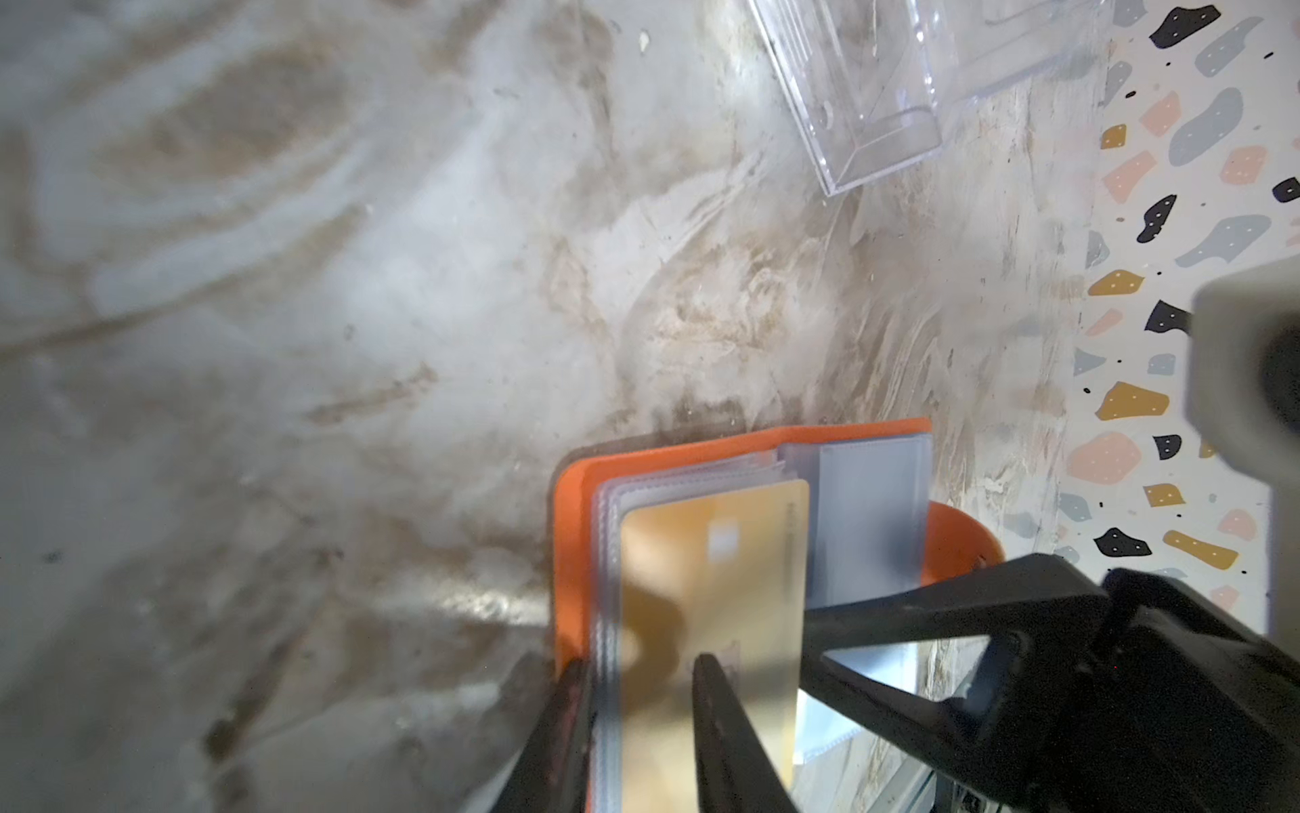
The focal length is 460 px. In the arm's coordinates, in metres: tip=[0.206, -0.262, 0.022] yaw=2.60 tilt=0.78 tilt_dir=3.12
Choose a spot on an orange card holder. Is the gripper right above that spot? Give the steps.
Orange card holder: pixel (569, 549)
Going straight down, the gripper lands at: (631, 686)
Gap right in the image ≈ -0.009 m
Gap up in the image ≈ 0.027 m
Image right, in the arm's axes = (cos(yaw), sin(yaw)) = (cos(2.60), sin(2.60)) = (-0.857, 0.516)
Image up, in the arm's axes = (-sin(yaw), cos(yaw)) = (-0.516, -0.857)
Move = gap right × image right + gap up × image up = -0.009 × (-0.857, 0.516) + 0.027 × (-0.516, -0.857) = (-0.006, -0.028) m
Target = tip + move = (0.206, -0.262) + (-0.006, -0.028) = (0.200, -0.290) m
Length of the move = √((-0.006)² + (-0.028)²) = 0.029 m
Lined up (within 0.02 m)? 0.029 ≥ 0.02, so no
